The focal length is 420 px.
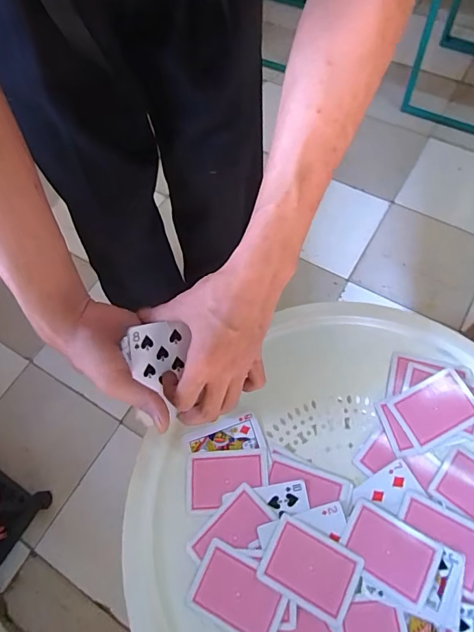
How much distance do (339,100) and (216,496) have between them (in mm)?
383

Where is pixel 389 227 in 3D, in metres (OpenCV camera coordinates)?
(0.429, -0.249, 1.145)

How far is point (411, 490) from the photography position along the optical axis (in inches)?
16.59

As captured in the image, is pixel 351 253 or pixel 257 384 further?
pixel 351 253

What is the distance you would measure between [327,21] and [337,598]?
0.483 metres

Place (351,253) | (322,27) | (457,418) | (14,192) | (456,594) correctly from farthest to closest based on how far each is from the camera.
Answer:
(351,253), (457,418), (456,594), (14,192), (322,27)

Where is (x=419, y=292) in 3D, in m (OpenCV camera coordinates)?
(0.468, -0.060, 1.045)

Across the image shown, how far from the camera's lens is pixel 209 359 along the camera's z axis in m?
0.348

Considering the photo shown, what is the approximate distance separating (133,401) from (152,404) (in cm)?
1.7

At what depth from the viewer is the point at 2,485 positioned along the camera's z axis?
2.889 ft

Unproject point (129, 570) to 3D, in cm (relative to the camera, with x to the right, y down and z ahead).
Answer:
(-10.1, 24.1, 40.5)

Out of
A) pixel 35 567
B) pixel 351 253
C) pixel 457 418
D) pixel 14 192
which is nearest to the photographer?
pixel 14 192

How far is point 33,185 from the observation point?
0.354 metres

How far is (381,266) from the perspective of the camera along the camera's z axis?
3.604ft

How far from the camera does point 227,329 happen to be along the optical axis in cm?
34.5

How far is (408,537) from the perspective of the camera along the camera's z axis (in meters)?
0.404

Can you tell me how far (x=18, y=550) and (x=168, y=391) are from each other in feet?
2.415

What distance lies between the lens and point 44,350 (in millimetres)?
1053

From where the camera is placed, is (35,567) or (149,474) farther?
(35,567)

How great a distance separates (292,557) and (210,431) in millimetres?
145

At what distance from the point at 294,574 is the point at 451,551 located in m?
0.150

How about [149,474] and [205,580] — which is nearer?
[205,580]

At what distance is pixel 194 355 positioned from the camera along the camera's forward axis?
35.4 centimetres
